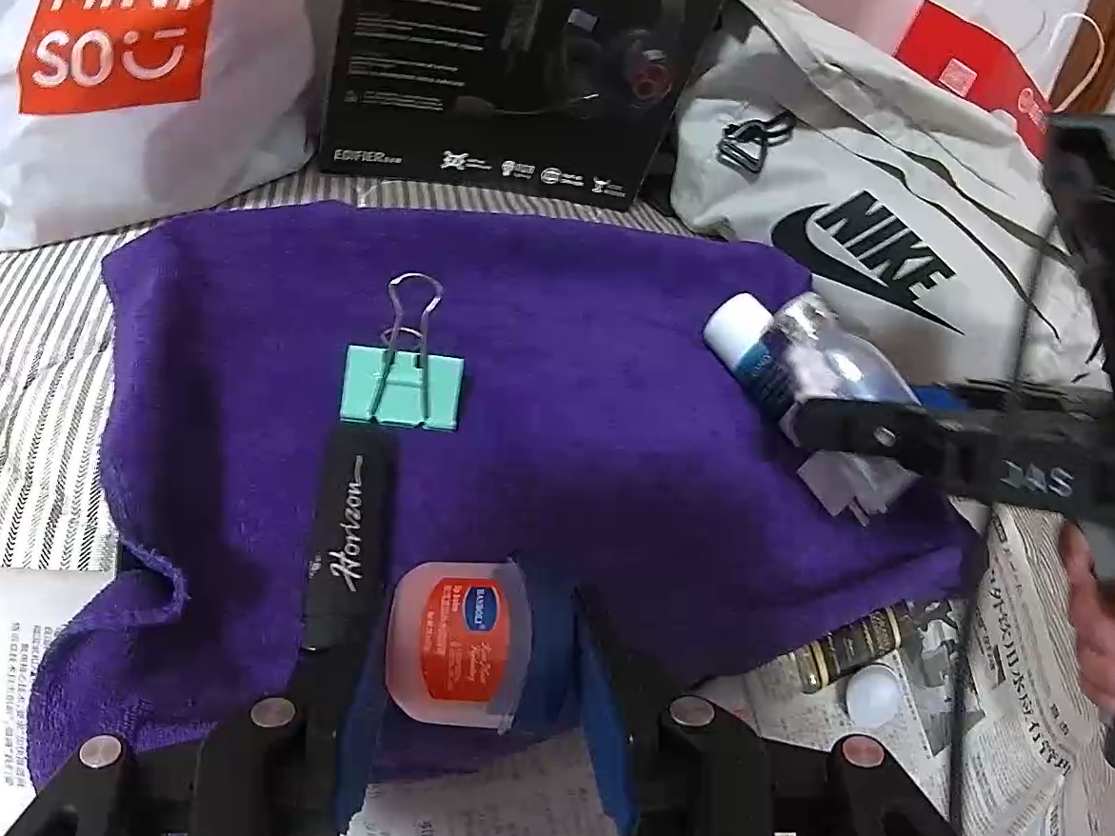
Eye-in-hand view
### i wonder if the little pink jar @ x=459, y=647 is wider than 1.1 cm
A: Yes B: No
A

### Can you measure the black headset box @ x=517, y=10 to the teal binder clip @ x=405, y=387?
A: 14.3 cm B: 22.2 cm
B

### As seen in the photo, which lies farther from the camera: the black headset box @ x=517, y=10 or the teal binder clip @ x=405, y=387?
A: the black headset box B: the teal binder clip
A

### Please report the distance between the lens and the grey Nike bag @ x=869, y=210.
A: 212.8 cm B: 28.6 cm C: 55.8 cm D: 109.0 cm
B

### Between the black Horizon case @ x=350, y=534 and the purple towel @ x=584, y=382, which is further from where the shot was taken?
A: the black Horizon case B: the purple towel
B

